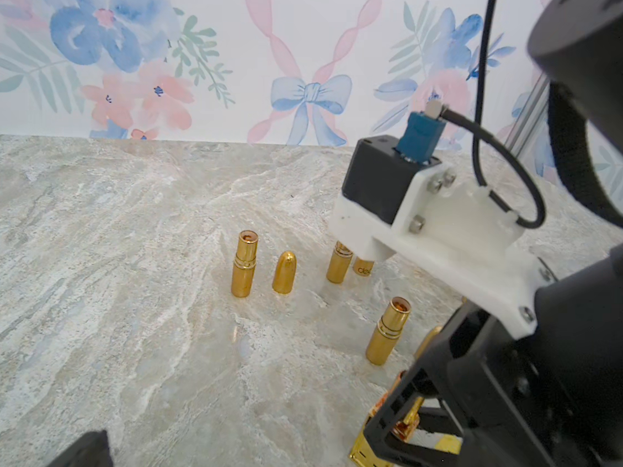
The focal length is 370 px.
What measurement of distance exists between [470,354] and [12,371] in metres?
0.28

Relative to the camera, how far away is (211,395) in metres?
0.26

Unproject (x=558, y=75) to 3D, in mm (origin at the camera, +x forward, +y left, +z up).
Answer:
(84, -53, 32)

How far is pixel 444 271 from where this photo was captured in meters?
0.15

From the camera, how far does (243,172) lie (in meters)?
0.51

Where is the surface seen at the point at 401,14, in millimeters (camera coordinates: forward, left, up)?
(598, -139, 324)

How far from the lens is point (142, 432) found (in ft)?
0.75

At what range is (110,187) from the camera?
41.6 cm

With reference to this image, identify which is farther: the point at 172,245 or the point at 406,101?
the point at 406,101

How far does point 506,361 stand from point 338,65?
563 mm

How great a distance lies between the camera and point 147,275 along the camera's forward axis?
1.079 ft

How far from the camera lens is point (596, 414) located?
0.395 feet

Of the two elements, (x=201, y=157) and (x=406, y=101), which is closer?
(x=201, y=157)

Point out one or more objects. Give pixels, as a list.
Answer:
- lipstick [370, 463]

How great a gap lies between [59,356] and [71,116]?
36.5 centimetres

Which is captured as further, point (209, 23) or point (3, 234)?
point (209, 23)

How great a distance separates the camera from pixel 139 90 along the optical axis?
50.6 cm

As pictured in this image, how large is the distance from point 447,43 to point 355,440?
0.63 meters
